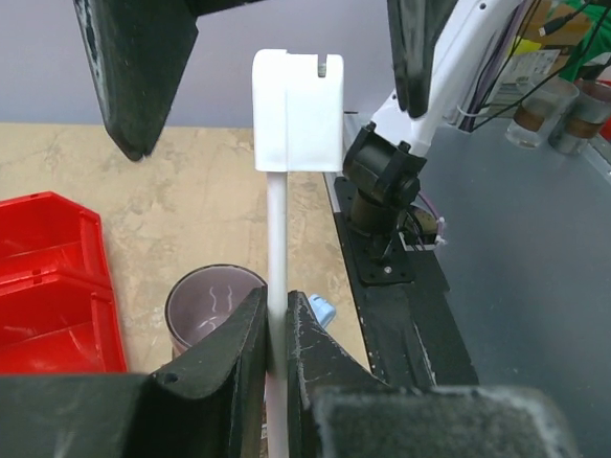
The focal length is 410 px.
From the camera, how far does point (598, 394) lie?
0.434m

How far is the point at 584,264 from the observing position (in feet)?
1.878

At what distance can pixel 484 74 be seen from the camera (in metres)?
0.732

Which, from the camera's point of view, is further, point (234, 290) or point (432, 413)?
point (234, 290)

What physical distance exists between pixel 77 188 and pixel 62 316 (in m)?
0.227

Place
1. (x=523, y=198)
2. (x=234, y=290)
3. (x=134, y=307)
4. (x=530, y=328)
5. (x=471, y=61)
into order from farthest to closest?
(x=523, y=198) → (x=530, y=328) → (x=134, y=307) → (x=471, y=61) → (x=234, y=290)

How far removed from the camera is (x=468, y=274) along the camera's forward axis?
532 mm

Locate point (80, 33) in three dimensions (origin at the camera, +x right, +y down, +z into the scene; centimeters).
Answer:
(-33.7, -29.2, 60.2)

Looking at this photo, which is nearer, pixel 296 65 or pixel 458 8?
pixel 296 65

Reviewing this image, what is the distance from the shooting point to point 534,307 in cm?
50.6

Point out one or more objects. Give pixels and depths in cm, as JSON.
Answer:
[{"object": "thin white toothbrush", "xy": [277, 261], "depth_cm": 11.5}]

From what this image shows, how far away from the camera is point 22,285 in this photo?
0.360 meters

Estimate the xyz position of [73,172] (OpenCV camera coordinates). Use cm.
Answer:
(-33.7, -8.3, 58.4)

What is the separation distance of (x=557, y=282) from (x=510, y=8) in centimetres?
34.8

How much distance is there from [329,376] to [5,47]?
76.0 cm

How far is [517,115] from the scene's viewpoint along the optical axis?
77.0 cm

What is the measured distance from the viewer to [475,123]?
793 millimetres

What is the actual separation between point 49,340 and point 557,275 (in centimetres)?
62.0
